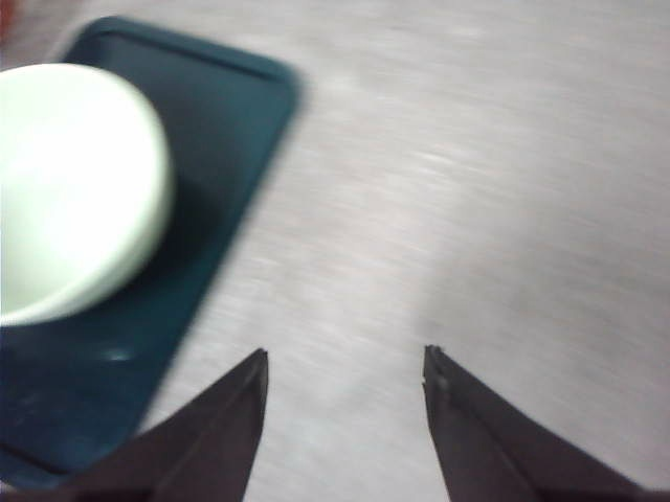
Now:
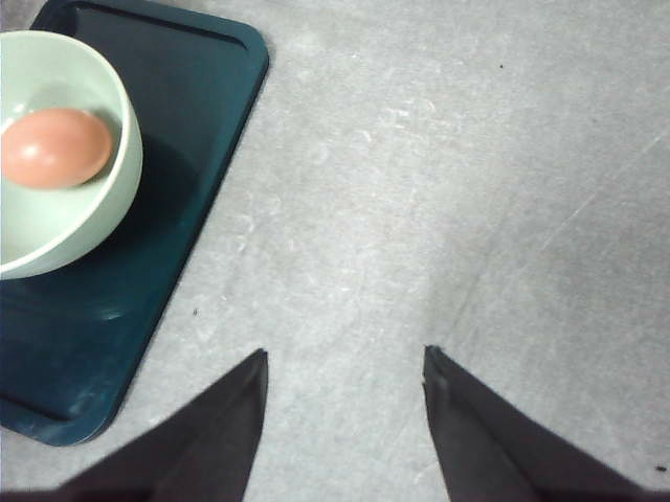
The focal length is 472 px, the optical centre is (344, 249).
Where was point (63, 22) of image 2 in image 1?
[97, 52]
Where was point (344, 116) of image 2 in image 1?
[377, 160]
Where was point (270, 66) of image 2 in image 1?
[305, 107]
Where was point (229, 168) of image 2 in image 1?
[256, 210]
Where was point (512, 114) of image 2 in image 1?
[555, 166]
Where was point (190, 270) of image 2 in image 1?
[206, 314]
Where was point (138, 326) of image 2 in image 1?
[148, 373]
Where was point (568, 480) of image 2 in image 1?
on the gripper
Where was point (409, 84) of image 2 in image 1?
[446, 129]
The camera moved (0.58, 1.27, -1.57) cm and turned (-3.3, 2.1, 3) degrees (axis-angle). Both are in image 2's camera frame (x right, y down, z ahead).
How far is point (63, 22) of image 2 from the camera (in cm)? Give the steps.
In image 1: (97, 52)
Lens distortion: small
Without the rotation = (97, 52) rotated by (3.3, -2.1, -3) degrees = (56, 29)
Shift in x = 56 − 63 = -7 px, too small to triangulate
Estimated depth ≈ 31.9 cm
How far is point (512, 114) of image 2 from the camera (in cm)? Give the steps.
In image 1: (555, 166)
Lens distortion: small
Without the rotation = (555, 166) rotated by (3.3, -2.1, -3) degrees = (532, 129)
Shift in x = 532 − 512 = 20 px
Pixels from centre = 532 − 344 = 188 px
Depth = (focal length × move right − pixels from centre × move ahead) / shift = (472 × 0.58 − 188 × (-1.57)) / 20 = (273.76 − (-295.16)) / 20 = 568.92 / 20 = 28.4 cm
